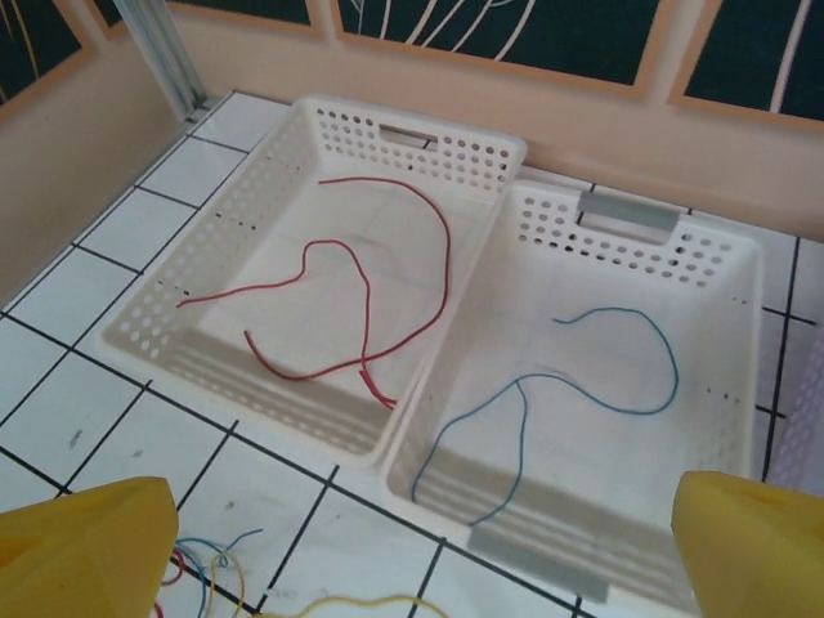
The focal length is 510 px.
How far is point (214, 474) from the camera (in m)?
0.414
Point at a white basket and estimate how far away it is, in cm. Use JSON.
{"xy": [585, 522], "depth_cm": 37.0}
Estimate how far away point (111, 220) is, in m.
0.584
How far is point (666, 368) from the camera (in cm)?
42.6
